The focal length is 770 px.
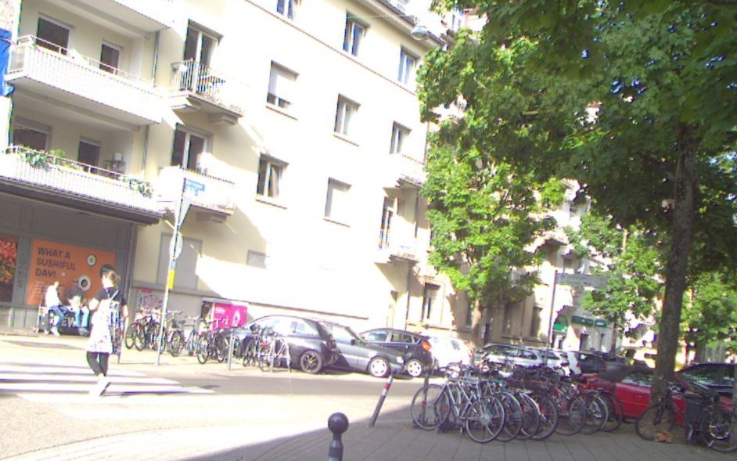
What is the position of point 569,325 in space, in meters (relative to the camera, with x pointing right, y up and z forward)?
(13.20, -6.10, 51.85)

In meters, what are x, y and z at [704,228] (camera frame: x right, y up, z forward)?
(7.06, 0.00, 17.13)

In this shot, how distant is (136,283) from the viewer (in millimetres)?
23302

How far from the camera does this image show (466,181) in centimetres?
2933

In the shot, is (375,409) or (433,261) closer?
(375,409)

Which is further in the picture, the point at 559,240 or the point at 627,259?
the point at 559,240

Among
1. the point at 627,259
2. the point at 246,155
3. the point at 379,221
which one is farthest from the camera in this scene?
the point at 627,259

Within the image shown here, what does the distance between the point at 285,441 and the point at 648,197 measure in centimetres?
1137

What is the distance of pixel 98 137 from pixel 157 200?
2.54 metres

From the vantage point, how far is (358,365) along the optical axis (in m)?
23.1

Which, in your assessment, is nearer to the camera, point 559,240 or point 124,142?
point 124,142

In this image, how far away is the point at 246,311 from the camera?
2646 cm

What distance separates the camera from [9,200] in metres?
19.8

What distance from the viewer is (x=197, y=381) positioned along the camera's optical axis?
47.0ft

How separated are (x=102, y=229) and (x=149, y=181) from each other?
2330 millimetres

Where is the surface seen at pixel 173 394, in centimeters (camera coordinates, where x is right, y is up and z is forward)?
(-307, -248, 1176)

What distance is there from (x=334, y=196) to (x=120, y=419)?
75.2 feet

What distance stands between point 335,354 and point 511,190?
39.0ft

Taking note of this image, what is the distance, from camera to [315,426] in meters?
10.7

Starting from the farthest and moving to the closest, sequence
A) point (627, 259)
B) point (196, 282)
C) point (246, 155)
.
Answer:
point (627, 259), point (246, 155), point (196, 282)

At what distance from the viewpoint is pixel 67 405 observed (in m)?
9.36

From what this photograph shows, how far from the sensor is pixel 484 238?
29.2 m

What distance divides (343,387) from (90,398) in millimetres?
7856
